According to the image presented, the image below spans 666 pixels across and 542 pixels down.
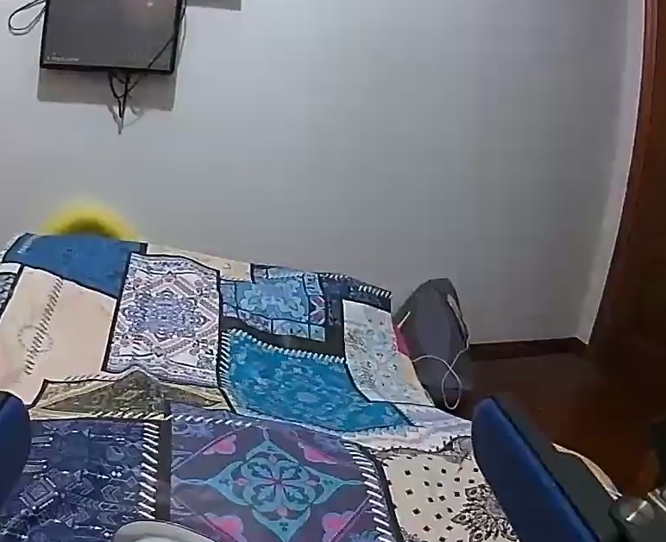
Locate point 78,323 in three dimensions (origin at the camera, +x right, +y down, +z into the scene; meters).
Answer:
(-0.385, 0.083, 0.739)

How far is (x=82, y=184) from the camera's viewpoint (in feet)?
4.85

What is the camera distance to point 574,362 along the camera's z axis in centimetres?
224.0

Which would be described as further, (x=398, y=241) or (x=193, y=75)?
(x=398, y=241)

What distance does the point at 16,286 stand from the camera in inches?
28.04

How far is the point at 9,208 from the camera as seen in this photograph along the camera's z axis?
1.42 meters

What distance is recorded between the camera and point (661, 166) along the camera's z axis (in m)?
1.89

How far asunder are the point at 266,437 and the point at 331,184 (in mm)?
1318

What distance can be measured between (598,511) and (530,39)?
2105 millimetres

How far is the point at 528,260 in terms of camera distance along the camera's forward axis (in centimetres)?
213.1

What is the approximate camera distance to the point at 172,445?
0.45 meters

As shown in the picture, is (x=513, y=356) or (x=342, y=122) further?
(x=513, y=356)

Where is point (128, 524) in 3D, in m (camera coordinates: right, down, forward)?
(-0.155, 0.204, 0.364)

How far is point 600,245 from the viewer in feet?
7.37

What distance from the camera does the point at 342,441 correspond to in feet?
1.79

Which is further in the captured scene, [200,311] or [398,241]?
[398,241]

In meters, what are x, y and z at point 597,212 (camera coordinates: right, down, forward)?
(1.212, -0.246, 2.191)

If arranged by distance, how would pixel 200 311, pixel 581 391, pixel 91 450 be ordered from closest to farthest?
pixel 91 450 < pixel 200 311 < pixel 581 391

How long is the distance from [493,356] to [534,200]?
2.236 feet

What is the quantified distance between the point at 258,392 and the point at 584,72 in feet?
6.41

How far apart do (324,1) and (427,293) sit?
1.05 m

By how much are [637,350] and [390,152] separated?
1343mm

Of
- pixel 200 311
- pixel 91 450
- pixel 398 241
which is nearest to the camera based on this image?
pixel 91 450
